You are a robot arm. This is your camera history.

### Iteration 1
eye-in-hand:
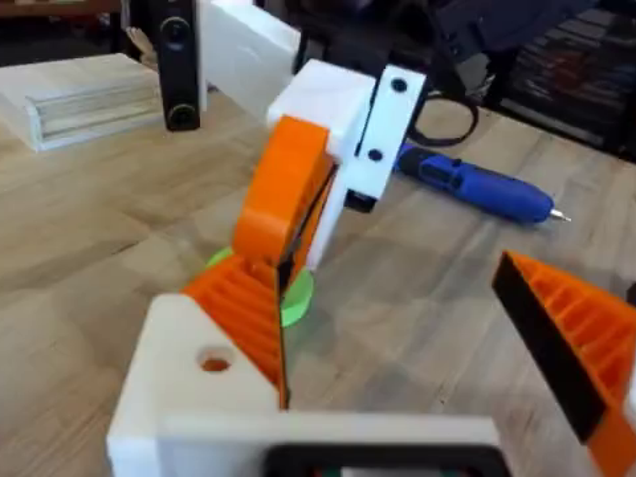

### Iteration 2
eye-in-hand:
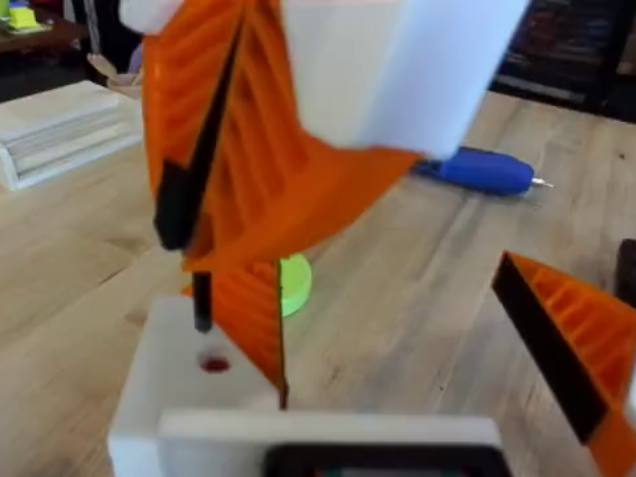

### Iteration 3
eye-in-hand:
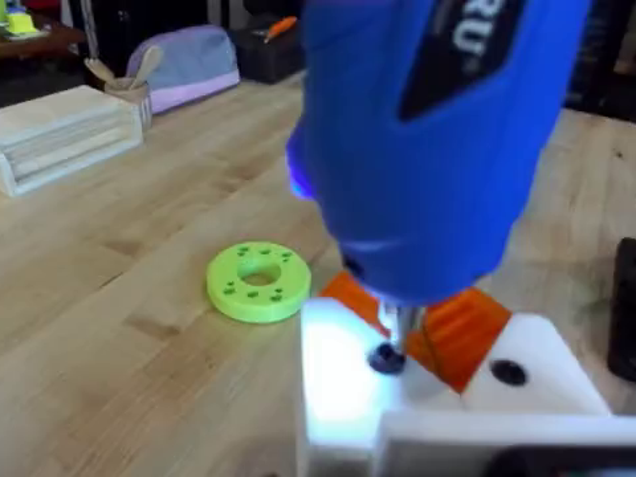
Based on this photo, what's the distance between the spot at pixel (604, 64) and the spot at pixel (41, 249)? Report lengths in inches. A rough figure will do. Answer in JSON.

{"estimate_in": 67}

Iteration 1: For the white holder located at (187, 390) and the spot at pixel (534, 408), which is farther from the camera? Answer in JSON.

{"estimate": "spot at pixel (534, 408)"}

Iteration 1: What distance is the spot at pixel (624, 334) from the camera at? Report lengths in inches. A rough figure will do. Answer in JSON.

{"estimate_in": 5}

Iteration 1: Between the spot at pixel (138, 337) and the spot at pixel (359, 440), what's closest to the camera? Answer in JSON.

{"estimate": "spot at pixel (359, 440)"}

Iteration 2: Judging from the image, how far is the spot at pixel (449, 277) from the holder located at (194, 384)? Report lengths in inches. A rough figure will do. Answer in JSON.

{"estimate_in": 15}

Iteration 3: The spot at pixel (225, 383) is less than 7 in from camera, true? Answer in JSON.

{"estimate": false}

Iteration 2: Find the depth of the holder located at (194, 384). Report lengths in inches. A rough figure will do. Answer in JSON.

{"estimate_in": 4}

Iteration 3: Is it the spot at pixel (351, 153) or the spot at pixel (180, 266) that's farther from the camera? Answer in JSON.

{"estimate": "spot at pixel (180, 266)"}

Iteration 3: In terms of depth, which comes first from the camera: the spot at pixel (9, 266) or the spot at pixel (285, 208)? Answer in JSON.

{"estimate": "spot at pixel (9, 266)"}

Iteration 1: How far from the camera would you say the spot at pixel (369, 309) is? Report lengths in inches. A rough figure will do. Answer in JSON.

{"estimate_in": 16}

